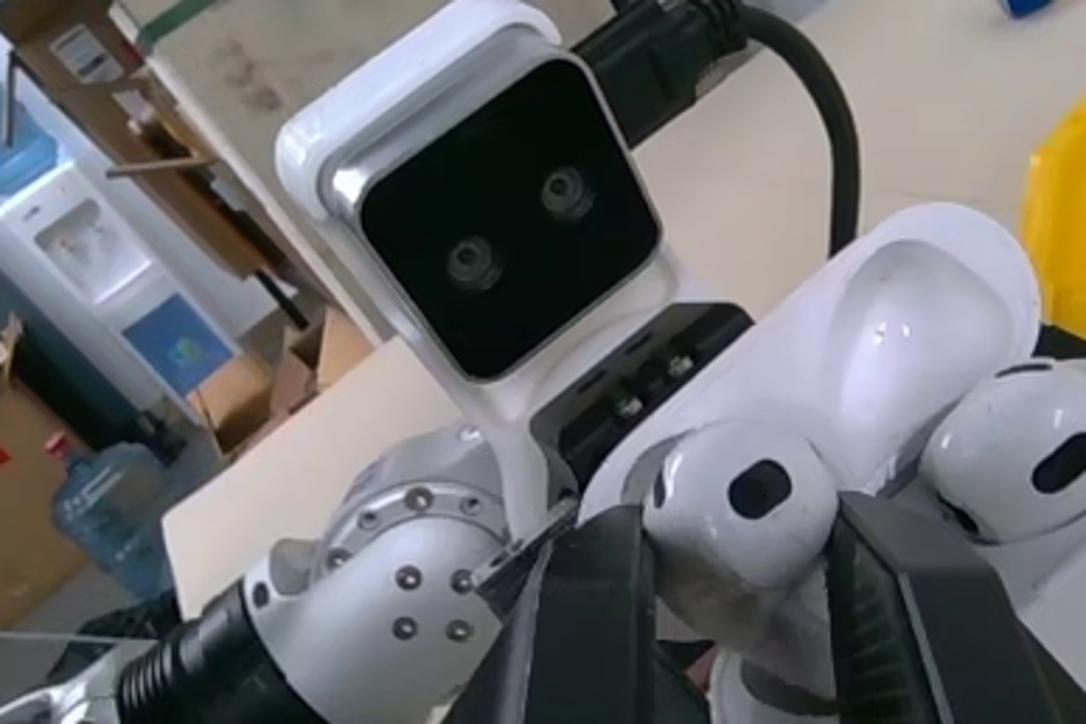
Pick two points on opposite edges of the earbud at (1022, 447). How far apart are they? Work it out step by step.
True size ≈ 2.0 cm
Edge pixels: (972, 390), (1081, 514)
Size in the image = √((1081 - 972)² + (514 - 390)²) = 165 px
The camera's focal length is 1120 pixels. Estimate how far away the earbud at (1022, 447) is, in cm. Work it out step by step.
Distance from the camera = focal length × true size / size in the image = 1120 × 2.0 / 165 = 13.6 cm
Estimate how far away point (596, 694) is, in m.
0.069
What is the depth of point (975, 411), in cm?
12.6
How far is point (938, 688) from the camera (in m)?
0.068
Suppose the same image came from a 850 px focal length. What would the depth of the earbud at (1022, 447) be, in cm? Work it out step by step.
Distance from the camera = focal length × true size / size in the image = 850 × 2.0 / 165 = 10.3 cm
